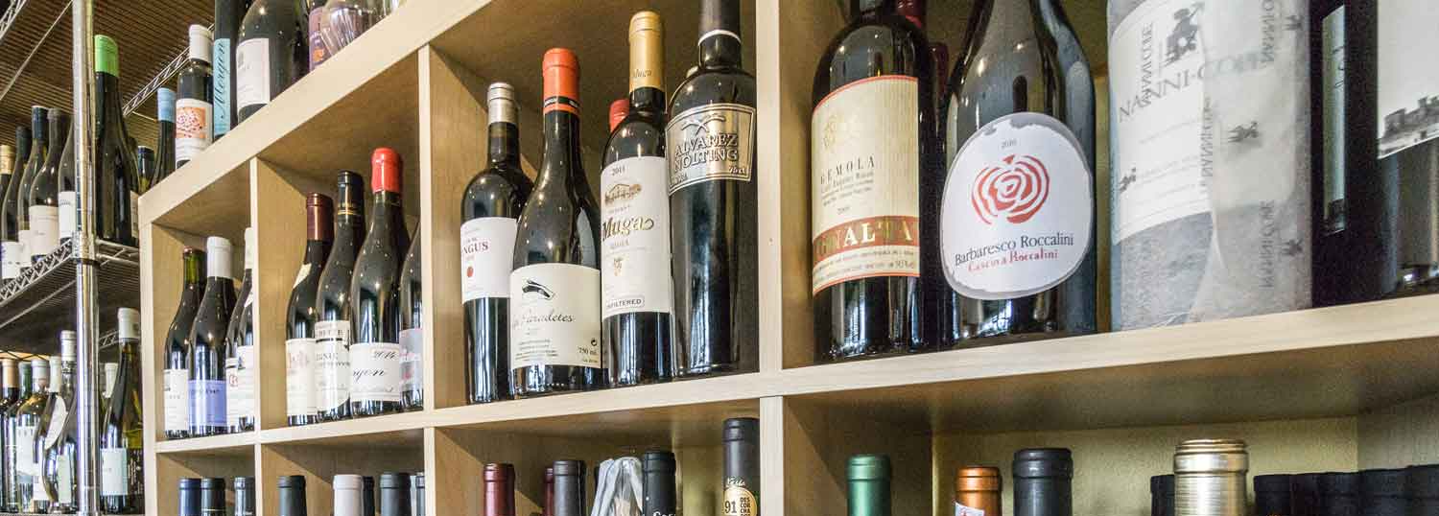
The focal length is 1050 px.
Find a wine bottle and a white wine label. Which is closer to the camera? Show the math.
Wine bottle: pixel (638, 222), depth ≈ 77.3 cm
White wine label: pixel (865, 181), depth ≈ 63.3 cm
Depths: 63.3 < 77.3
Closer to the camera: white wine label
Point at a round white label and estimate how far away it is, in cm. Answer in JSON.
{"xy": [1016, 209], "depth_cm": 56.1}
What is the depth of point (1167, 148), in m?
0.523
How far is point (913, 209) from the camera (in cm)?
63.1
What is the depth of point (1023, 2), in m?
0.644
